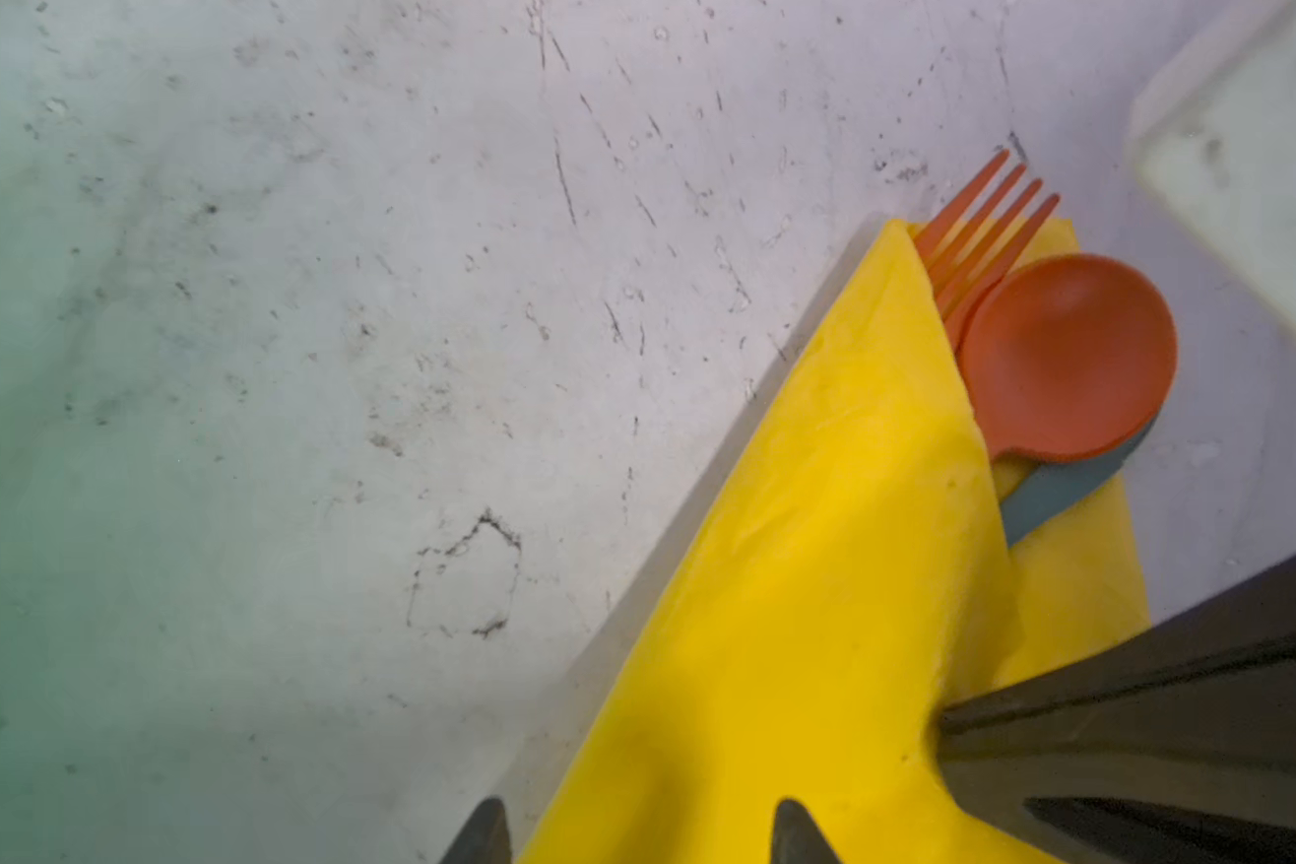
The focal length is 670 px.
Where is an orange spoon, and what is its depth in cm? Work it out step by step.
Pixel: (1067, 354)
Edge pixels: (1039, 261), (1102, 453)
Apparent size = √((1102 − 1039)² + (453 − 261)²) = 202 px
Physical size ≈ 4.1 cm
Depth = focal length × physical size / apparent size = 670 × 4.1 / 202 = 13.6 cm
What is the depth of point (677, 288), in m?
0.149
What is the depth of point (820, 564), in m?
0.131
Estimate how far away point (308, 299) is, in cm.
13.7
